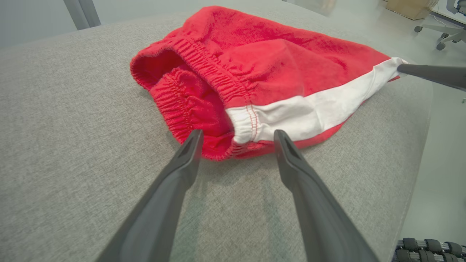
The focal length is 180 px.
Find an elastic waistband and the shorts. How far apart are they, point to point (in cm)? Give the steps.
Elastic waistband: at (203, 66), depth: about 11.9 cm
Shorts: at (255, 66), depth: about 12.3 cm
Difference across the image: about 3.5 cm
Depth difference = 12.3 - 11.9 = 0.4 cm
Distance = sqrt(difference across the image^2 + depth difference^2) = sqrt(3.5^2 + 0.4^2) = 3.5 cm
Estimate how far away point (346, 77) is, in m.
0.20
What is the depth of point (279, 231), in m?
0.12
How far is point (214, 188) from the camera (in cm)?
13.0
